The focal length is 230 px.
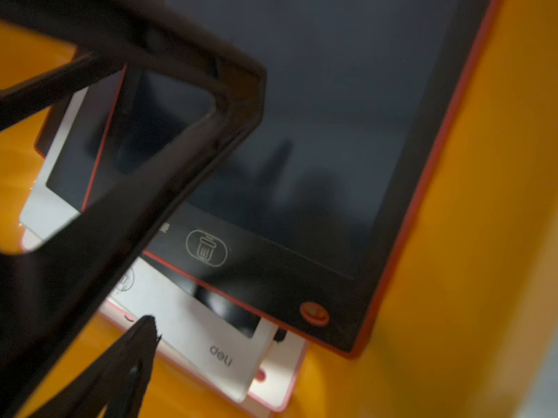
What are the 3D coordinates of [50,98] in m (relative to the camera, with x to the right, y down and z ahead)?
(-0.102, -0.046, 0.094)

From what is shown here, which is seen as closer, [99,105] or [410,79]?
[410,79]

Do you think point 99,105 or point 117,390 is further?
point 99,105

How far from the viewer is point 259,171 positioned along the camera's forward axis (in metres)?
0.10

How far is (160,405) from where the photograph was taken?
0.12 m

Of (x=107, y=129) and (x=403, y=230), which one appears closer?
(x=403, y=230)

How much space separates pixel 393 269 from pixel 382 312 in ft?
0.05

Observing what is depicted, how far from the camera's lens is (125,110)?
112mm

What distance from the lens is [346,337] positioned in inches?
3.61

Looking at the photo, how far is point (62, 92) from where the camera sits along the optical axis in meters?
0.10

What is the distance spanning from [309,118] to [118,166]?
96 millimetres

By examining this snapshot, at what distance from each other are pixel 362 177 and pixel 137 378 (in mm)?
107

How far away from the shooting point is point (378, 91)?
90 millimetres

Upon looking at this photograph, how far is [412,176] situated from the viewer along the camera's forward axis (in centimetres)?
8.8

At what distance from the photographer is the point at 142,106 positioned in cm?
10.9

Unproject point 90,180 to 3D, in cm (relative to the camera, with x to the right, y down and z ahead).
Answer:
(-10.1, -1.4, 11.6)

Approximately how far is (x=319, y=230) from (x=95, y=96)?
0.442 feet

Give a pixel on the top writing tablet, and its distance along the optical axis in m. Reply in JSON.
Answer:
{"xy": [313, 137], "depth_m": 0.094}
